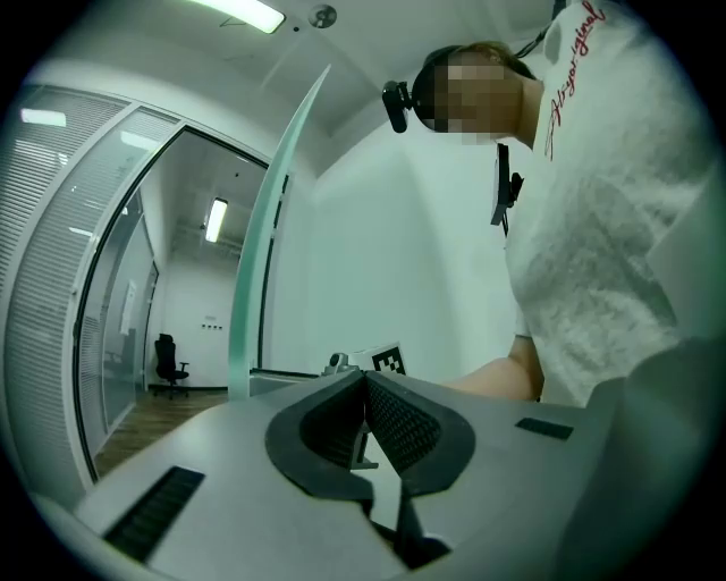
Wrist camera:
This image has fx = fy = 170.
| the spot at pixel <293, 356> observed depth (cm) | 85 |
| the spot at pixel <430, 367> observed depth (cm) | 52 |
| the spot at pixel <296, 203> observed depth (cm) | 113 |
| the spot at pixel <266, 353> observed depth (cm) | 75 |
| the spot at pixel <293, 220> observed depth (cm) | 108 |
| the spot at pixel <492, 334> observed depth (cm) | 42 |
